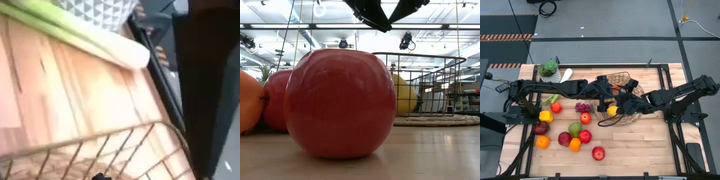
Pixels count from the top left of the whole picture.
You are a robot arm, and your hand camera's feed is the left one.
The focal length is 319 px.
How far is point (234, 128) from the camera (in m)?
2.27
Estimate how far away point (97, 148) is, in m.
0.44
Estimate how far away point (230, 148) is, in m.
2.12
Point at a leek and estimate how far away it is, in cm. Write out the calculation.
Pixel: (73, 26)
Opposite edges: (61, 40), (73, 14)
Apparent size = sqrt((73 - 61)^2 + (40 - 14)^2) = 29 px
True size ≈ 4.3 cm
Distance from the camera = focal length * true size / apparent size = 319 * 4.3 / 29 = 47.3 cm
